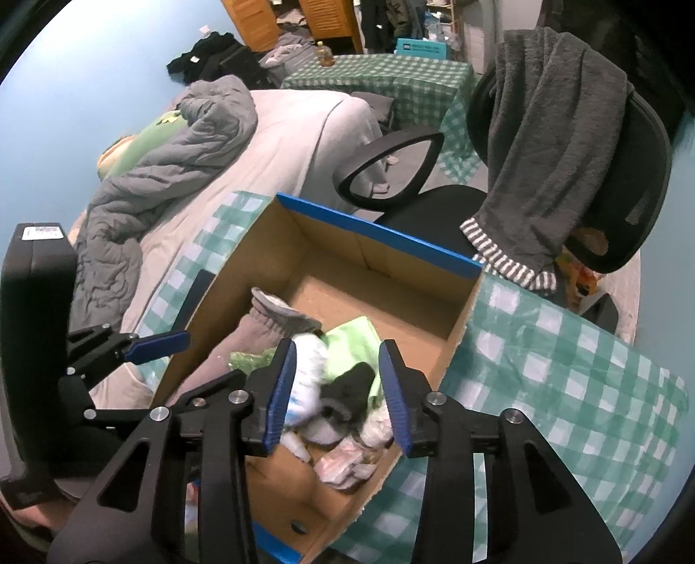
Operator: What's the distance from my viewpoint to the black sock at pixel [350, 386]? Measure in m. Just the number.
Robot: 0.230
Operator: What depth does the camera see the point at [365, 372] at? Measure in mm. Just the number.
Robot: 258
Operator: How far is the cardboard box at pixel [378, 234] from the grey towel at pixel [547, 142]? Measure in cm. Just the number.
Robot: 42.1
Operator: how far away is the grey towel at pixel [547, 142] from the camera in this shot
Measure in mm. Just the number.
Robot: 329
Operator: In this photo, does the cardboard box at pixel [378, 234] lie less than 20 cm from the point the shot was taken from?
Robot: no
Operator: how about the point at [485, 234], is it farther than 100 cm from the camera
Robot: no
